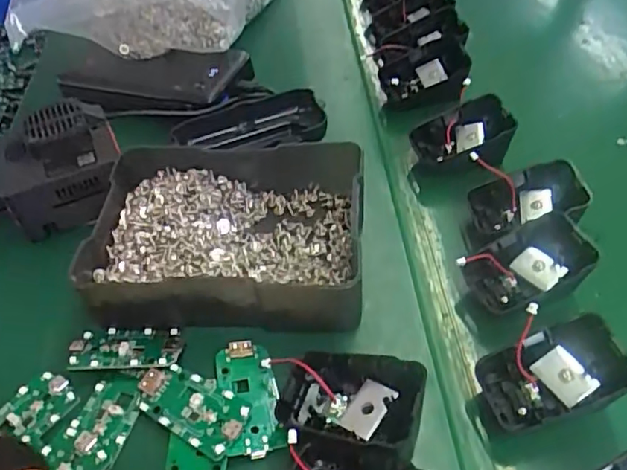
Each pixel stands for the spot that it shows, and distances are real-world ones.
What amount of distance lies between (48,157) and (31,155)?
0.47 inches

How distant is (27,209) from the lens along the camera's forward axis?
1.260 feet

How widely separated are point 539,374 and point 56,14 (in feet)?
1.316

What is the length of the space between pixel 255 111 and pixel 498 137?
6.94 inches

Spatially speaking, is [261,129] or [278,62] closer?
[261,129]

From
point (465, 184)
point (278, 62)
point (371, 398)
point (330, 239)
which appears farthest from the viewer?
point (278, 62)

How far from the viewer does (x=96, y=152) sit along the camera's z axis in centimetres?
38.4

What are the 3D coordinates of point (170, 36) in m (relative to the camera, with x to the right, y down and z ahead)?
(-0.115, -0.159, 0.471)

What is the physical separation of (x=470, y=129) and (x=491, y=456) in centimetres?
24.0

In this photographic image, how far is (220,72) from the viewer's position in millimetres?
469

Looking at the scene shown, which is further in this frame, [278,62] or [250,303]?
[278,62]

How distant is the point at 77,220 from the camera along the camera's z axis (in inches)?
15.69

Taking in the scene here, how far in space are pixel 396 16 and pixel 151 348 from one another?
1.273ft

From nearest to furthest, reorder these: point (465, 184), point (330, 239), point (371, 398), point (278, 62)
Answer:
1. point (371, 398)
2. point (330, 239)
3. point (465, 184)
4. point (278, 62)

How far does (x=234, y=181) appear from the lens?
392 millimetres

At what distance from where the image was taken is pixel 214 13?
1.537 ft

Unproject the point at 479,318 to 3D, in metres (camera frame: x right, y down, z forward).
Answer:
(0.105, 0.053, 0.374)

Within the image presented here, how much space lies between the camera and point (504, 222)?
1.232 feet

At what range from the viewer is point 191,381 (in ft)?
1.026

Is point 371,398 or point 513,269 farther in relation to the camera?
point 513,269

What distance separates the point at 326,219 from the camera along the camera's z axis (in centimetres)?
38.4

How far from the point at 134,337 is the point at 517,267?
0.750 feet

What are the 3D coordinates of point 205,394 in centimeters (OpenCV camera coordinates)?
(-5.6, 8.3, 30.6)
